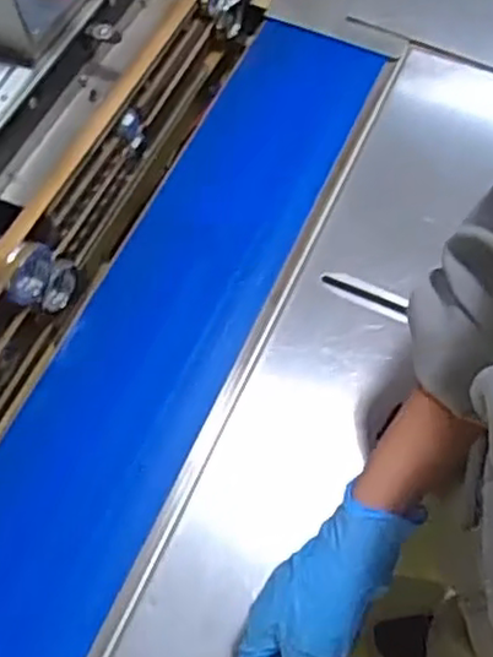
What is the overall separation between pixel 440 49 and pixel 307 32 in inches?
5.48

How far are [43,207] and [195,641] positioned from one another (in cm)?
33.1

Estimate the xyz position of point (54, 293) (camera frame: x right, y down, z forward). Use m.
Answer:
(-0.157, -0.031, 0.692)

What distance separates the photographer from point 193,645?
609mm

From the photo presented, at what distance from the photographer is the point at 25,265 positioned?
63.3 centimetres

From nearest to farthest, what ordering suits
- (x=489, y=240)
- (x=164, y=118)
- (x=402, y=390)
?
1. (x=489, y=240)
2. (x=402, y=390)
3. (x=164, y=118)

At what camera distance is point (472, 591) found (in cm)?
52.5

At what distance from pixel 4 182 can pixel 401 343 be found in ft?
1.122

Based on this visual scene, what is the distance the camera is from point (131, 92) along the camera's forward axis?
67.9 centimetres

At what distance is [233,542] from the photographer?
62.9 centimetres

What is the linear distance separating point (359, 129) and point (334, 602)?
0.439 meters

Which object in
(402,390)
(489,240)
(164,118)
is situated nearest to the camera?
(489,240)

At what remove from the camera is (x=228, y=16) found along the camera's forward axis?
2.584ft

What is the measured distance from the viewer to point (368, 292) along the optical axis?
0.696 m

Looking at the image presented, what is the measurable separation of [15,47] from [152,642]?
1.508ft

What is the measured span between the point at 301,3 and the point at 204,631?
1.922 ft

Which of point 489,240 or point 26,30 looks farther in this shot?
point 26,30

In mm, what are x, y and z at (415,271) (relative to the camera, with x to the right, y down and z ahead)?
(147, -50, 706)

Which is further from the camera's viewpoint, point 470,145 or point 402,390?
point 470,145

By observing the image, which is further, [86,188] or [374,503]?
[86,188]

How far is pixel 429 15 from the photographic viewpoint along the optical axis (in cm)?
79.6

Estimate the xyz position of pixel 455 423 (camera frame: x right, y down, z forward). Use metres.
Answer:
(0.123, 0.055, 0.487)

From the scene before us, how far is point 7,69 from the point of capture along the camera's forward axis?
24.78 inches
